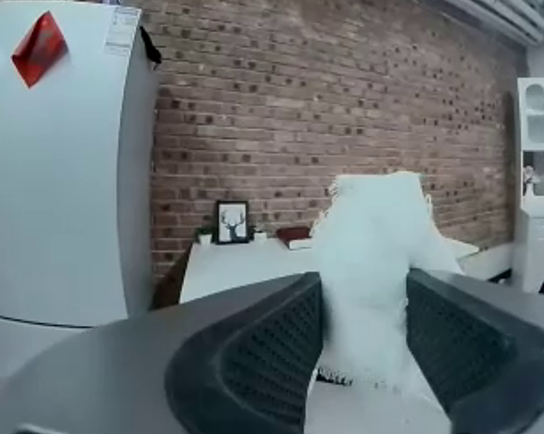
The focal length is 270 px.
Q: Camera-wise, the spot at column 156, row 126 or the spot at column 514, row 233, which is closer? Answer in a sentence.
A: The spot at column 156, row 126 is nearer the lens.
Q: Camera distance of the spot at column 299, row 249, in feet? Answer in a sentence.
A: It's about 4.1 feet away.
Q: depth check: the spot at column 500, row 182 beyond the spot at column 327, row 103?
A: yep
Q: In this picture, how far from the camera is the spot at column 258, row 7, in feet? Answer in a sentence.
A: I'd estimate 3.9 feet.
